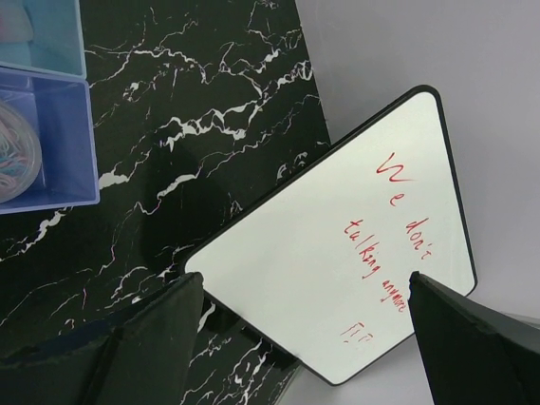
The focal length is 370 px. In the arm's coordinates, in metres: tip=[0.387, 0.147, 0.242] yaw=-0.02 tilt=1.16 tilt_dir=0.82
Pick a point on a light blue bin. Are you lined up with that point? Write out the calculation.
Light blue bin: at (55, 51)
Where the gripper would land, going straight down: (48, 241)
Error right in the image ~ -0.004 m
Error up in the image ~ 0.126 m
Image right, in the arm's axes = (cos(yaw), sin(yaw)) = (cos(-0.02), sin(-0.02)) = (1.000, -0.020)
Image up, in the arm's axes = (-sin(yaw), cos(yaw)) = (0.020, 1.000)
Move = error right * image right + error up * image up = -0.004 * (1.000, -0.020) + 0.126 * (0.020, 1.000) = (-0.001, 0.126) m
New position = tip + move = (0.387, 0.147) + (-0.001, 0.126) = (0.386, 0.273) m
Length of the move = sqrt((-0.001)**2 + 0.126**2) = 0.126 m
Lined up (within 0.02 m)? 0.126 >= 0.02, so no
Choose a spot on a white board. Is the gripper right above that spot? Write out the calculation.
White board: at (315, 266)
Where the gripper would land, going straight down: (48, 241)
Error right in the image ~ 0.229 m
Error up in the image ~ -0.050 m
Image right, in the arm's axes = (cos(yaw), sin(yaw)) = (cos(-0.02), sin(-0.02)) = (1.000, -0.020)
Image up, in the arm's axes = (-sin(yaw), cos(yaw)) = (0.020, 1.000)
Move = error right * image right + error up * image up = 0.229 * (1.000, -0.020) + (-0.050) * (0.020, 1.000) = (0.228, -0.055) m
New position = tip + move = (0.387, 0.147) + (0.228, -0.055) = (0.615, 0.092) m
Length of the move = sqrt(0.228**2 + (-0.055)**2) = 0.235 m
Lined up (within 0.02 m)? 0.235 >= 0.02, so no
